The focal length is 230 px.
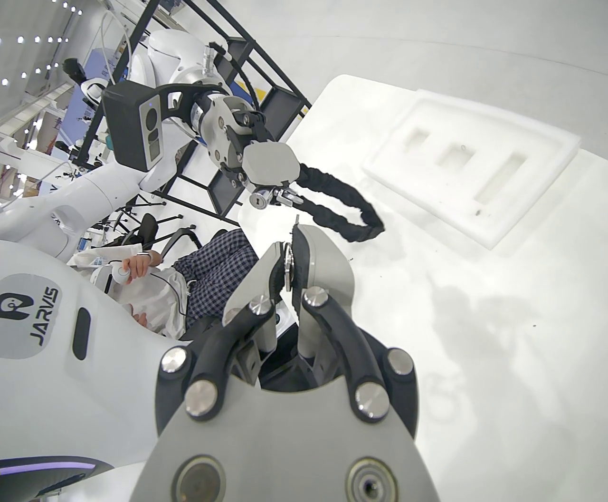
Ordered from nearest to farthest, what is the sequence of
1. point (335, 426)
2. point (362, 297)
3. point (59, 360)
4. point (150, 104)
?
point (335, 426) → point (150, 104) → point (59, 360) → point (362, 297)

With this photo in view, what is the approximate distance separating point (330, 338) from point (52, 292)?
1.086 feet

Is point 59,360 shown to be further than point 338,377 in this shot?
Yes

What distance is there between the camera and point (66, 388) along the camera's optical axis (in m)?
0.203

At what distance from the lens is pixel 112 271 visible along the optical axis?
74.7 centimetres

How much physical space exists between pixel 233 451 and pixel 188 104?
29.8 centimetres

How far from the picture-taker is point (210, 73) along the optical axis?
249mm

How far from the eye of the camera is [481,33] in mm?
1034

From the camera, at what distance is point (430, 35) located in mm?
1228

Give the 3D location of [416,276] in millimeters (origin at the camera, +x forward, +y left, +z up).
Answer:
(418, -228, -62)

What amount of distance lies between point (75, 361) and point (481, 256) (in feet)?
1.871

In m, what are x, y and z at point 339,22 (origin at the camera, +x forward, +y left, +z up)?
(1.823, -0.386, 1.912)

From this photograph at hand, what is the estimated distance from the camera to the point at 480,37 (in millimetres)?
1030

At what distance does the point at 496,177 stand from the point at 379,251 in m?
0.238

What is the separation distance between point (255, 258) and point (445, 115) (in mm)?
721

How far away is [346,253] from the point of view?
52.6 cm

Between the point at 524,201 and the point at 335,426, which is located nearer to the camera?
the point at 335,426

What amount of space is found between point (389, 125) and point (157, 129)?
0.515m

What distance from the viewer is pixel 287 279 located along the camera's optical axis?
116mm

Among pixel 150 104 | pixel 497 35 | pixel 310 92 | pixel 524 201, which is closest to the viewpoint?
pixel 150 104

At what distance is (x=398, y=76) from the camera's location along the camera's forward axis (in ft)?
4.254

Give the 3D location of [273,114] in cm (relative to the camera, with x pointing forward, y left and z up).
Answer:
(122.0, 12.1, 70.6)

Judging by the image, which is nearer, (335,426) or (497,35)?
(335,426)
